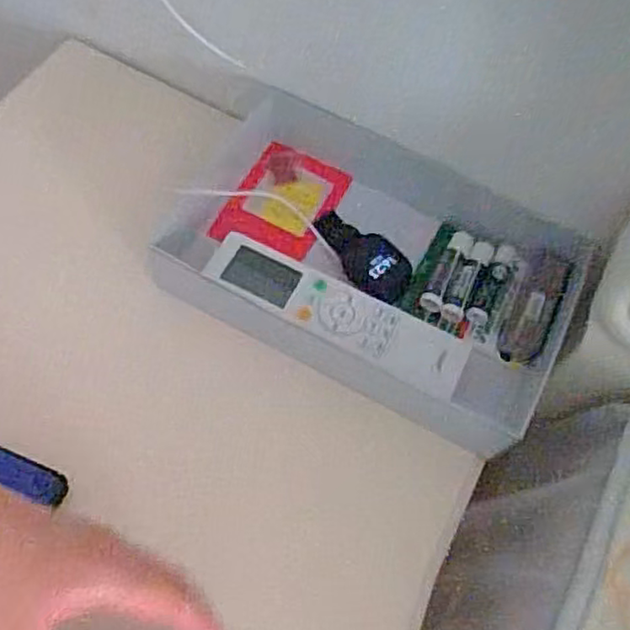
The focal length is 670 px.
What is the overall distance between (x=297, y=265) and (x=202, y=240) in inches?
2.71

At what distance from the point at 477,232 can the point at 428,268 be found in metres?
0.046

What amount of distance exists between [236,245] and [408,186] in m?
0.139

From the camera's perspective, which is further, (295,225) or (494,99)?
(295,225)

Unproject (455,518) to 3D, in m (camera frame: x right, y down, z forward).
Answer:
(0.089, 0.130, 0.430)

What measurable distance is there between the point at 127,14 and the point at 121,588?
404 millimetres

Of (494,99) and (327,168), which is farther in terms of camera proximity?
(327,168)

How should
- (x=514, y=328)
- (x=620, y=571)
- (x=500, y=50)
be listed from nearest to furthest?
(x=620, y=571)
(x=500, y=50)
(x=514, y=328)

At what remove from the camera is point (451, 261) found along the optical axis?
0.491 m

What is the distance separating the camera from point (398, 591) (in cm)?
41.8

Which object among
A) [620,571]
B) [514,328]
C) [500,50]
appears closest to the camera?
[620,571]

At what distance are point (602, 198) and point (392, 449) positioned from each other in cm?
22.1

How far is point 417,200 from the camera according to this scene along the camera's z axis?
50.5cm

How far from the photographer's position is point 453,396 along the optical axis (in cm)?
44.3

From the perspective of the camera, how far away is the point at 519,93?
442 mm

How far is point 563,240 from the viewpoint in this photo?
1.561 feet

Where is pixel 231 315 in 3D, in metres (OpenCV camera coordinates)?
(-0.057, 0.000, 0.455)

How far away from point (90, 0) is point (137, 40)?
0.042 m

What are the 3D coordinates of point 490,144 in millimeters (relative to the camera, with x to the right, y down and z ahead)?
(122, -118, 468)

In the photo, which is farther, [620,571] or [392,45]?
[392,45]

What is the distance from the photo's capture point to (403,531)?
1.415 ft

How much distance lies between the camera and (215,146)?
50.8 centimetres

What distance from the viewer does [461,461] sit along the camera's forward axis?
43.6 cm
